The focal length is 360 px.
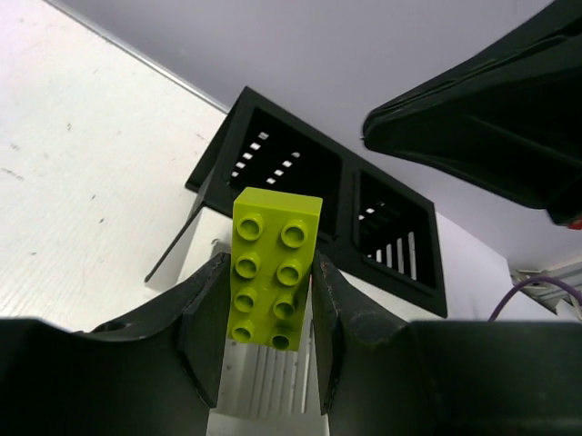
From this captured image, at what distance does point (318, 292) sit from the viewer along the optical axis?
11.2 cm

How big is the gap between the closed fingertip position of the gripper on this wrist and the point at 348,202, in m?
0.114

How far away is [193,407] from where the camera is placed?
0.089 metres

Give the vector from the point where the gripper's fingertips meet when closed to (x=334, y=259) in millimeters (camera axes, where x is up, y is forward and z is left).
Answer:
(-6, 66, -35)

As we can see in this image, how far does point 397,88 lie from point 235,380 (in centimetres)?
35.8

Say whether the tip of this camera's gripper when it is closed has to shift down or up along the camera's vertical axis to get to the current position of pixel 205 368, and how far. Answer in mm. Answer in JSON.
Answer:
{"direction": "down", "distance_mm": 25}

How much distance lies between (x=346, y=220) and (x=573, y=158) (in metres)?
0.128

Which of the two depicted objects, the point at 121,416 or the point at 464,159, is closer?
the point at 121,416

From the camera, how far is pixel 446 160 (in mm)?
143

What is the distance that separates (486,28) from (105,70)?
384 mm

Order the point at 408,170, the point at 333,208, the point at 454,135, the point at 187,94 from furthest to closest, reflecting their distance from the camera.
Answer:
the point at 408,170
the point at 187,94
the point at 333,208
the point at 454,135

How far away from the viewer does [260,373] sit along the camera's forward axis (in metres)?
0.240

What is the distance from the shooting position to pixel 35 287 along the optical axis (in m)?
0.238

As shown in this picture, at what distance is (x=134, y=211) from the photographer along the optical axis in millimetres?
300

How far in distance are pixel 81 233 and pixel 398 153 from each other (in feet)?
0.785

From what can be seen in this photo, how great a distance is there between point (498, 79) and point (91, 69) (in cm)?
35.8

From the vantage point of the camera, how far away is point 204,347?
0.100 m

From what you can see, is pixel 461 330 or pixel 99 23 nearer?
pixel 461 330

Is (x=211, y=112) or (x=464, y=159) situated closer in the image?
(x=464, y=159)

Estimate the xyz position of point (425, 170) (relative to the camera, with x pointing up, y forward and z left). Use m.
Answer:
(0.073, 0.504, -0.200)

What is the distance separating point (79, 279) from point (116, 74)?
0.711 feet

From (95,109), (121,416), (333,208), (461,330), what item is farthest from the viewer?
(95,109)

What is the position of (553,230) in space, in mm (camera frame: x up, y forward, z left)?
(-14, 545, -416)

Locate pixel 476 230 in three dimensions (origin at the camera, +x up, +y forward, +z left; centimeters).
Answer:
(-1.4, 57.8, -31.3)

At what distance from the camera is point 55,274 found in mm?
248

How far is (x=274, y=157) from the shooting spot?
0.927 ft

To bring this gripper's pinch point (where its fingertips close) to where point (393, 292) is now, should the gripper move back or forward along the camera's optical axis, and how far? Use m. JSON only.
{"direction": "forward", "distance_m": 0.082}
